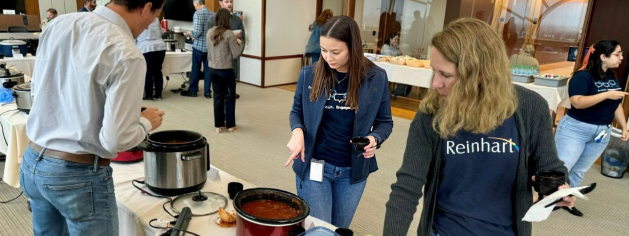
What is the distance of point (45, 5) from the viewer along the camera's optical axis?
340 inches

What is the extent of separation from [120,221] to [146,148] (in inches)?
14.5

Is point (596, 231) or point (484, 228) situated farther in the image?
point (596, 231)

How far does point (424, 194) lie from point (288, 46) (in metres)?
6.38

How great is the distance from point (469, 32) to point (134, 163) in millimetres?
1679

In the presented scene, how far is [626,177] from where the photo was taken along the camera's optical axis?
3846mm

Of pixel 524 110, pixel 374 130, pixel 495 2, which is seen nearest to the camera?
pixel 524 110

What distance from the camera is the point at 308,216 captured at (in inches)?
55.9

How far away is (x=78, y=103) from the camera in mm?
1151

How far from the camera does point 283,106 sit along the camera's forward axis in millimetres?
5926

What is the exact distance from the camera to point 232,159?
372cm

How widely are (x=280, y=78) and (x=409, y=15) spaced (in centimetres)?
256

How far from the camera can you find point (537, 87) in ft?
14.5

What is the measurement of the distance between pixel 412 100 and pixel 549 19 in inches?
85.7

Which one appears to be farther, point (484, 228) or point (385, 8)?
point (385, 8)

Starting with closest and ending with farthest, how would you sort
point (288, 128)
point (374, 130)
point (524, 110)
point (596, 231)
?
point (524, 110)
point (374, 130)
point (596, 231)
point (288, 128)

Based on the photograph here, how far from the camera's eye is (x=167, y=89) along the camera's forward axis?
6.73 m

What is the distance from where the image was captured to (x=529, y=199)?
1.11 metres

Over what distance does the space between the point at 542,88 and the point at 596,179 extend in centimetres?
110

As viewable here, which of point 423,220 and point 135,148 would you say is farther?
point 135,148

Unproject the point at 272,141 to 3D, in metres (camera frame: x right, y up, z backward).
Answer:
(-0.45, -0.25, -4.28)

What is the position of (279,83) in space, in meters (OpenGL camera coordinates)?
(-0.64, 0.64, -7.50)

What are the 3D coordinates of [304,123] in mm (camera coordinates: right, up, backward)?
(-41, -22, -1720)
